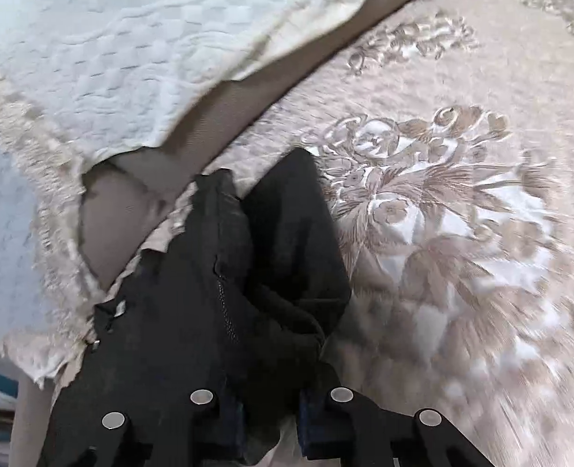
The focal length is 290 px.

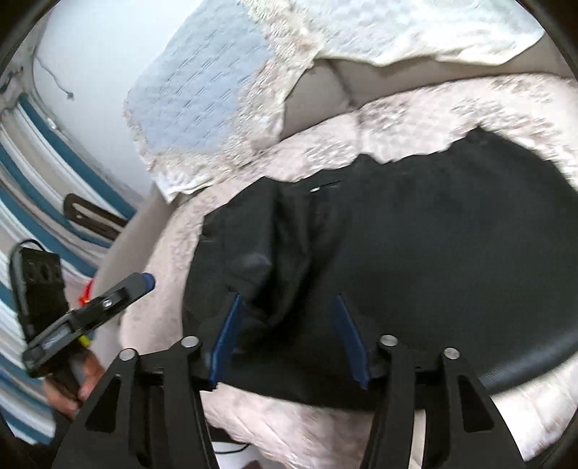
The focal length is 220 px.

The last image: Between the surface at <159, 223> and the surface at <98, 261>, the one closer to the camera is the surface at <159, 223>.
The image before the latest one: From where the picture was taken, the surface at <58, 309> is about 43.3 cm away.
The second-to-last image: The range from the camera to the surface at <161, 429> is 5.6 cm.
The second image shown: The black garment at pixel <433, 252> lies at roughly 14.2 cm from the camera.
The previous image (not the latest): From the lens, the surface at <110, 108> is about 31.2 cm away.
